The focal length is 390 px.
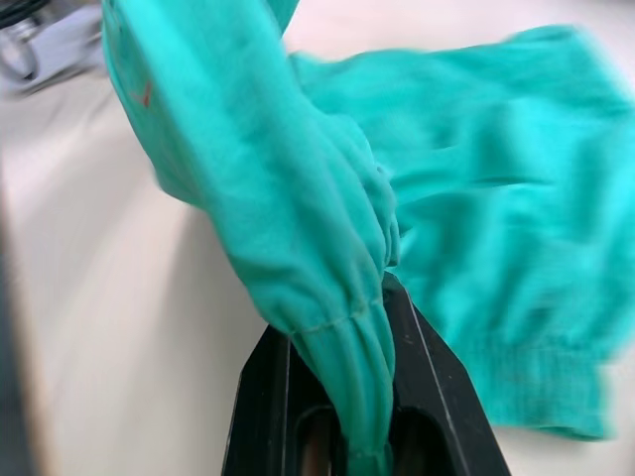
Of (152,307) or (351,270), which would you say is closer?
(351,270)

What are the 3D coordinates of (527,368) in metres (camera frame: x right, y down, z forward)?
(0.068, 0.043, 0.125)

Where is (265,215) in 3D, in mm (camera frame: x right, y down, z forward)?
(-8, -3, 61)

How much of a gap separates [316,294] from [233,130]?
3.0 cm

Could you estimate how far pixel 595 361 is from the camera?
13.0cm

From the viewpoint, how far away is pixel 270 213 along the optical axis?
0.200ft

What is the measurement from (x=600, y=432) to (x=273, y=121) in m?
0.14

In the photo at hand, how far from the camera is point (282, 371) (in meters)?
0.06

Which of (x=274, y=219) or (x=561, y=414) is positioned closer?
(x=274, y=219)

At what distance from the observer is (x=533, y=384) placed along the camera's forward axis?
12.4 centimetres

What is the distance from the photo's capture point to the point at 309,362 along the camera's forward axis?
0.06 m

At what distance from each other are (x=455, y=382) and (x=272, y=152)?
46 mm

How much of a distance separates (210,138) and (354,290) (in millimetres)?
33

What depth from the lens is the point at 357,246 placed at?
61 mm

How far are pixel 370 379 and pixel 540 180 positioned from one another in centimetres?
15.2

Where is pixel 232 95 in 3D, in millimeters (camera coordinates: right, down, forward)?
(-14, -23, 64)

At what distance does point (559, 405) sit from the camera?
123 millimetres

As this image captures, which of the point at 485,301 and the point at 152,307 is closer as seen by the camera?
the point at 485,301

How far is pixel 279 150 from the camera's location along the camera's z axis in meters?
0.06

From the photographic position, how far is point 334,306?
0.06m

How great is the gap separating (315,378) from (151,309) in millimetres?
168

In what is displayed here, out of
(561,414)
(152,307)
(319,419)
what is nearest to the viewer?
(319,419)

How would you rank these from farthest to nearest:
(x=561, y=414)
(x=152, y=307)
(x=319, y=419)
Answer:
1. (x=152, y=307)
2. (x=561, y=414)
3. (x=319, y=419)
